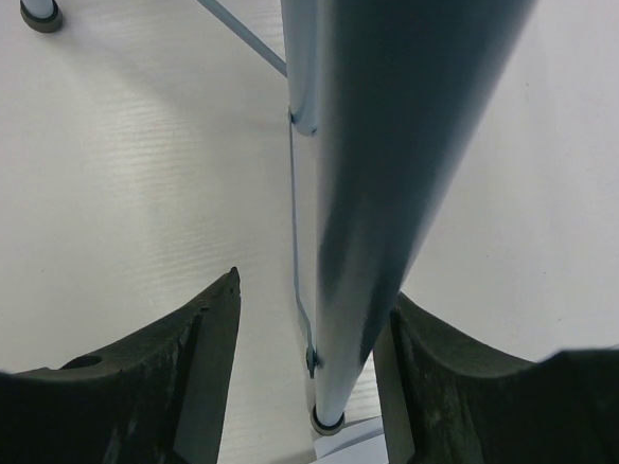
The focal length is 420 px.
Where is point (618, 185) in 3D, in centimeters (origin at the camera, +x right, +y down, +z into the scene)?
(19.4, -2.9, 25.3)

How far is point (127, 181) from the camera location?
250 mm

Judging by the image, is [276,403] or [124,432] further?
[276,403]

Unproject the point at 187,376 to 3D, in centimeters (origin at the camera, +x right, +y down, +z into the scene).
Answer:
(-2.6, 3.1, 9.1)

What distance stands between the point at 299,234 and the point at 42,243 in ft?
0.50

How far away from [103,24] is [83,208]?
11.2 cm

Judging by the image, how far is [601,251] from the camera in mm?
252

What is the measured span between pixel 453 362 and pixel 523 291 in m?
0.21

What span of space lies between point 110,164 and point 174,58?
75 mm

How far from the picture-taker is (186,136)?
25.1 cm

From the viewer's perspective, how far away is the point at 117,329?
0.25 m

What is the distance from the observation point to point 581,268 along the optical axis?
252mm

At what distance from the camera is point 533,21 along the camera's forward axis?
255 millimetres

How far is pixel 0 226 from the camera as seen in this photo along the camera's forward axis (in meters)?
0.25

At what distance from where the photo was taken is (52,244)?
0.818 ft

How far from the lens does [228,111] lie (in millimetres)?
252

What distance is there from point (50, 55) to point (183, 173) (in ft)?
0.35

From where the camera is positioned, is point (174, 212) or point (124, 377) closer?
point (124, 377)

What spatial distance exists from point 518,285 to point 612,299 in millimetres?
60

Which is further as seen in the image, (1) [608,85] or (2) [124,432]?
(1) [608,85]

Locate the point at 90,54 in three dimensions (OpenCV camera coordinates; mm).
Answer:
(-132, -107, 251)
